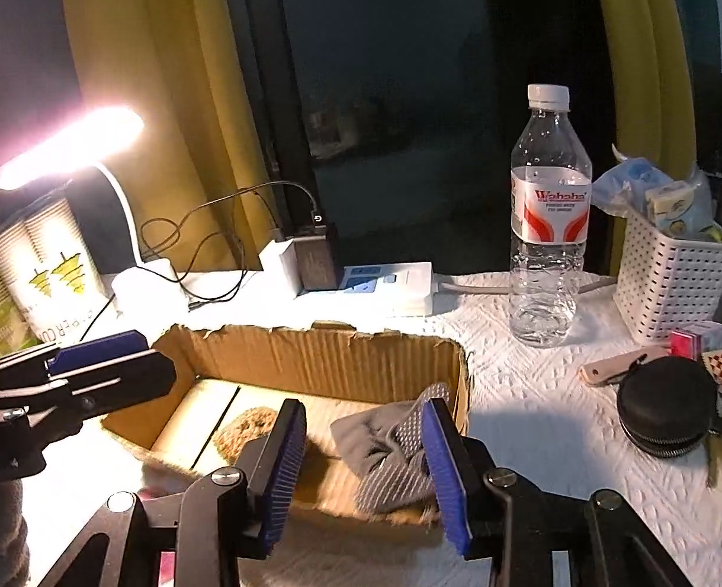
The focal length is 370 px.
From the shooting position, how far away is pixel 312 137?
2.363 feet

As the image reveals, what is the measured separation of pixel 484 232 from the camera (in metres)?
0.833

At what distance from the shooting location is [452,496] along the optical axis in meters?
0.076

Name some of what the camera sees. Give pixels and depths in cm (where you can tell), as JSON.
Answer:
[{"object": "open cardboard box", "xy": [321, 354], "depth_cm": 27.5}, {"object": "brown fuzzy plush", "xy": [244, 428], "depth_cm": 24.1}, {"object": "water bottle", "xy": [549, 221]}]

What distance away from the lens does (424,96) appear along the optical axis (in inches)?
26.59

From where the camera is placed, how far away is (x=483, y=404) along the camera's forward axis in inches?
10.49

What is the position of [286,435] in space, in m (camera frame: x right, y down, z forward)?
(-0.021, 0.040, 0.097)

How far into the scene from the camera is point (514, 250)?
0.288m

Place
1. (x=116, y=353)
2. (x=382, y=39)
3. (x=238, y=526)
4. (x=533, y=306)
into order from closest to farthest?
(x=238, y=526) < (x=116, y=353) < (x=533, y=306) < (x=382, y=39)

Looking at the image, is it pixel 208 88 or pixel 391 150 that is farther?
pixel 391 150

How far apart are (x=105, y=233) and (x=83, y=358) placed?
566 mm

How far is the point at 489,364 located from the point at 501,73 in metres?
0.663

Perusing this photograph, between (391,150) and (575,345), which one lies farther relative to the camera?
(391,150)

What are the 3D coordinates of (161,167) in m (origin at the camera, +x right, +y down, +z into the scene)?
(-0.318, -0.205, 0.497)

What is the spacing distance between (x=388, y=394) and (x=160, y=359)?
0.185m

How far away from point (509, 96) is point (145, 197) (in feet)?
2.439

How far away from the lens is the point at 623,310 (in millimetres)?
312

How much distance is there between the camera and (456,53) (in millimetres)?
624
